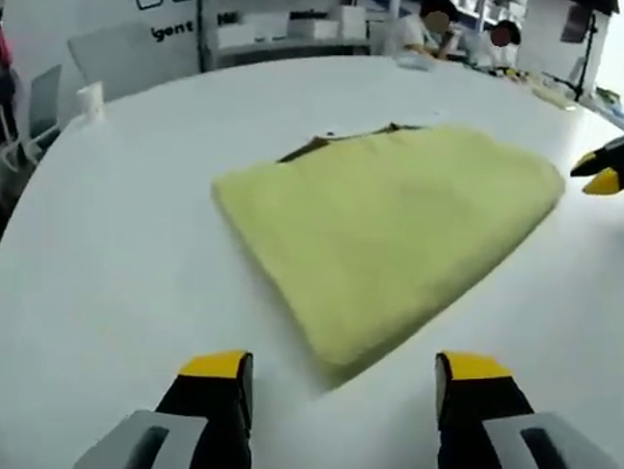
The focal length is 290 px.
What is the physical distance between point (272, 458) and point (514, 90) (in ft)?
3.935

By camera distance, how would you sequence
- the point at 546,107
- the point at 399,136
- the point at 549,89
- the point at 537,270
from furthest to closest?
the point at 549,89 > the point at 546,107 > the point at 399,136 > the point at 537,270

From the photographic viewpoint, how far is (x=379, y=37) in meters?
1.715

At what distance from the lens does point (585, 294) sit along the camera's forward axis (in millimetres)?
155

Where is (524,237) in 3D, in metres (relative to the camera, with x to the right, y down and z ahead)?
(0.192, 0.004, 0.207)

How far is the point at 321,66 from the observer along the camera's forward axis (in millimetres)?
695

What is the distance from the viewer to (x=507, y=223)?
207 millimetres

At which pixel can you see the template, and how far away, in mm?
[317, 147], 307 mm

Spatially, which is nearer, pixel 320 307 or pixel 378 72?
pixel 320 307

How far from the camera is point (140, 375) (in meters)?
0.130

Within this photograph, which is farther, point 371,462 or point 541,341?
point 541,341

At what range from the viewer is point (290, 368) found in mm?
140

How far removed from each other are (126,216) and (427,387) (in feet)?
0.914

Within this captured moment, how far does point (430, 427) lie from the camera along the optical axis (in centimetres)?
11.0

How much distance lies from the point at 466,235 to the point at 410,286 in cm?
7.6

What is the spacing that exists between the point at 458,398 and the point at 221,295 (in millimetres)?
147

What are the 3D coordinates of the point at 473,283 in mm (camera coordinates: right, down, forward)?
(112, 36, 176)

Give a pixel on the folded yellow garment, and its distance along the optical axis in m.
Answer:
(391,235), 0.200 m

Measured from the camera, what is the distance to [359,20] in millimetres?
1858
